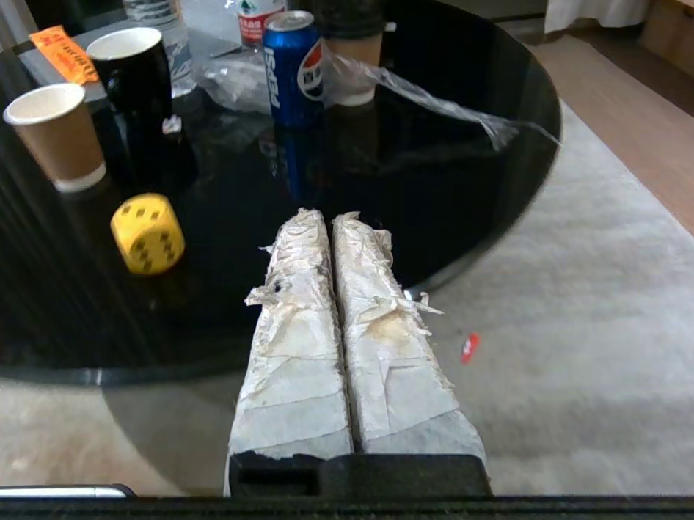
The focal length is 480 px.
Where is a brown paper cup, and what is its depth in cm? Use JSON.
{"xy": [57, 136], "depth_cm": 47.8}
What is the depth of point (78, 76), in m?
0.730
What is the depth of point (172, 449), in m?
0.756
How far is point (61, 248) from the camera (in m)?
0.463
